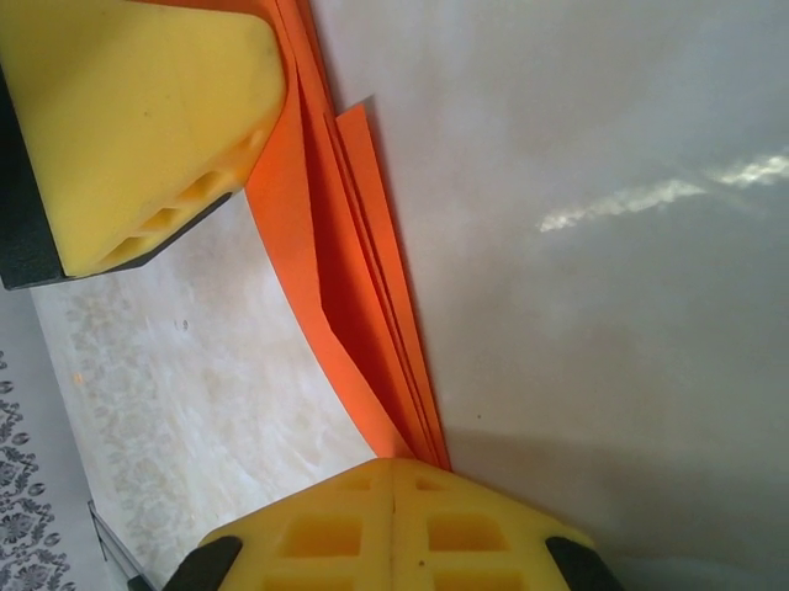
Q: Gripper needs to go left or right to reach the orange sheet near x=316, y=196?
A: left
Q: Should the arm shift up or down, in the image from its camera, to be aimed at the orange sheet near x=316, y=196?
A: up
Q: How far does the TCP still need to travel forward to reach the level of the orange sheet near x=316, y=196?
A: approx. 1.6 centimetres
